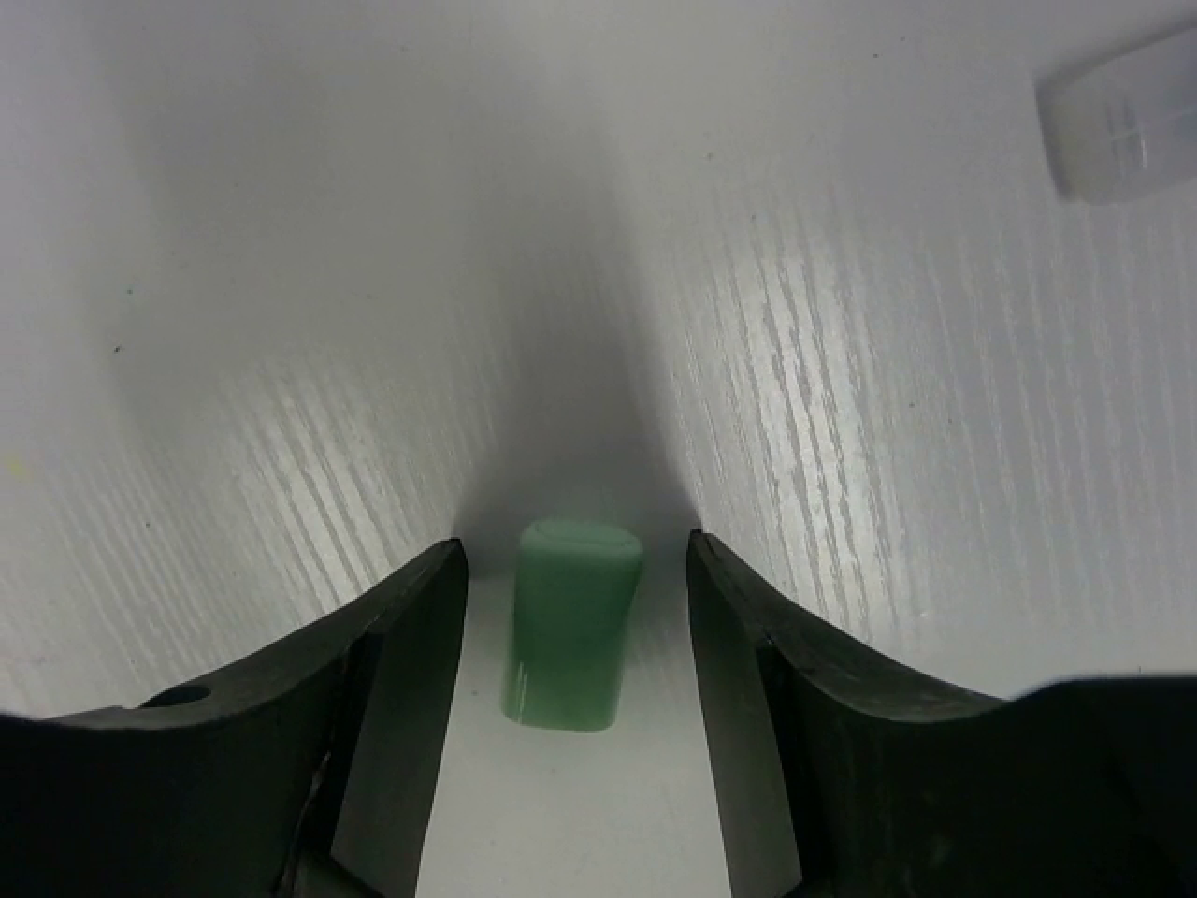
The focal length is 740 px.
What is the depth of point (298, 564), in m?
0.15
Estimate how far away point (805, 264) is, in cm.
13.5
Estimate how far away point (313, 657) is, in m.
0.09
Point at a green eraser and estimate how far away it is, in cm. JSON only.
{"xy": [580, 569], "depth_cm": 13.3}
